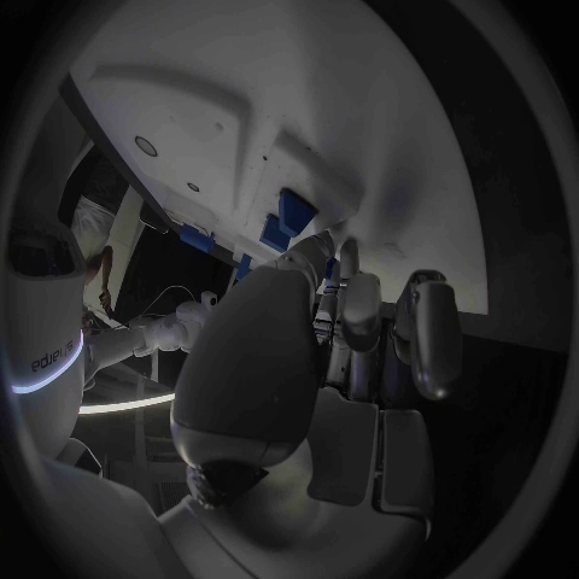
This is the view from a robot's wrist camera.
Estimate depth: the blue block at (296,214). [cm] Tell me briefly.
Close to 8.8 cm.

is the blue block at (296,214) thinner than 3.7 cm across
Yes.

